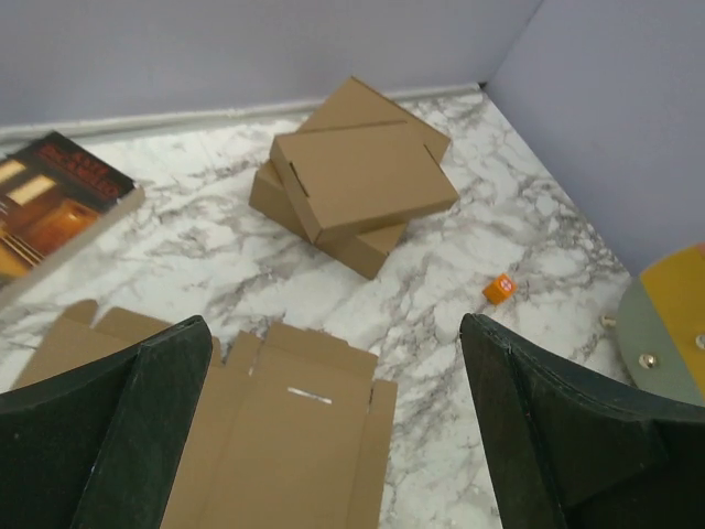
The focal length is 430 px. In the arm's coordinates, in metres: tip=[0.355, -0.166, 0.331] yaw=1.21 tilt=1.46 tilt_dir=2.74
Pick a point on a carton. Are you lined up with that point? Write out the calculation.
Carton: pixel (288, 446)
Spot straight below the gripper: (234, 465)
Error right in the picture ≈ 0.049 m
Error up in the picture ≈ 0.018 m
Picture right, in the arm's axes = (cos(yaw), sin(yaw)) = (cos(1.21), sin(1.21)) = (0.353, 0.936)
Picture up, in the arm's axes = (-sin(yaw), cos(yaw)) = (-0.936, 0.353)
Move = error right · picture right + error up · picture up = 0.049 · (0.353, 0.936) + 0.018 · (-0.936, 0.353) = (0.000, 0.052) m
Goal = tip + move = (0.355, -0.166) + (0.000, 0.052) = (0.355, -0.114) m
Length of the move = √(0.000² + 0.052²) = 0.052 m
Lined up (within 0.02 m)? 0.052 ≥ 0.02, so no
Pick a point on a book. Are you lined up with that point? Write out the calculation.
Book: pixel (62, 195)
Spot straight below the gripper: (234, 465)
Error right in the picture ≈ -0.215 m
Error up in the picture ≈ 0.248 m
Picture right, in the arm's axes = (cos(yaw), sin(yaw)) = (cos(1.21), sin(1.21)) = (0.353, 0.936)
Picture up, in the arm's axes = (-sin(yaw), cos(yaw)) = (-0.936, 0.353)
Move = error right · picture right + error up · picture up = -0.215 · (0.353, 0.936) + 0.248 · (-0.936, 0.353) = (-0.308, -0.114) m
Goal = tip + move = (0.355, -0.166) + (-0.308, -0.114) = (0.047, -0.280) m
Length of the move = √((-0.308)² + (-0.114)²) = 0.328 m
Lined up (within 0.02 m)? 0.328 ≥ 0.02, so no
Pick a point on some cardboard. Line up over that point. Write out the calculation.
Cardboard: pixel (354, 181)
Spot straight below the gripper: (234, 465)
Error right in the picture ≈ 0.084 m
Error up in the picture ≈ 0.288 m
Picture right, in the arm's axes = (cos(yaw), sin(yaw)) = (cos(1.21), sin(1.21)) = (0.353, 0.936)
Picture up, in the arm's axes = (-sin(yaw), cos(yaw)) = (-0.936, 0.353)
Move = error right · picture right + error up · picture up = 0.084 · (0.353, 0.936) + 0.288 · (-0.936, 0.353) = (-0.240, 0.180) m
Goal = tip + move = (0.355, -0.166) + (-0.240, 0.180) = (0.115, 0.014) m
Length of the move = √((-0.240)² + 0.180²) = 0.300 m
Lined up already (within 0.02 m)? 0.300 ≥ 0.02, so no
